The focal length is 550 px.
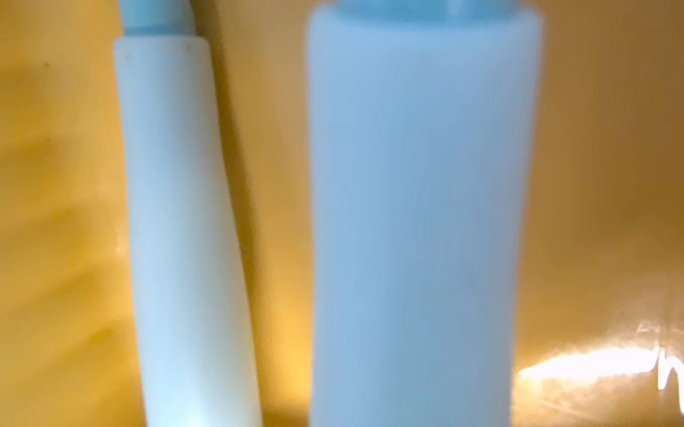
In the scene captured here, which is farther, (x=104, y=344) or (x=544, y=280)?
(x=104, y=344)

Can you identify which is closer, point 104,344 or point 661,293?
point 661,293

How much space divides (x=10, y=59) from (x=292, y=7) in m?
0.061

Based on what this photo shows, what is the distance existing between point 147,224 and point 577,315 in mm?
83

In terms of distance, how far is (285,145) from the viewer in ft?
0.383

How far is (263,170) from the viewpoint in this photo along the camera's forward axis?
12.1 centimetres

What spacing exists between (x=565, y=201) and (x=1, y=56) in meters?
0.115

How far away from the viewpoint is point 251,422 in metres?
0.117

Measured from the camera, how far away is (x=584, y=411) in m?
0.104

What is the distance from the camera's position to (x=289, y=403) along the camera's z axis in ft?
0.448

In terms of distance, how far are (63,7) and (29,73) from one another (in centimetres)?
1.5

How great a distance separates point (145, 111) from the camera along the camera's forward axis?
0.339 feet

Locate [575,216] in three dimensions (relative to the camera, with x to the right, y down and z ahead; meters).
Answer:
(0.042, 0.001, 0.095)

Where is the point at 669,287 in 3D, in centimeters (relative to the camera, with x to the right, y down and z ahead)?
(5.8, 1.2, 9.1)

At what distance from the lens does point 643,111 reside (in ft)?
0.281

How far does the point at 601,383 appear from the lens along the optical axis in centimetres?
10.1

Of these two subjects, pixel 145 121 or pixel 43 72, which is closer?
pixel 145 121
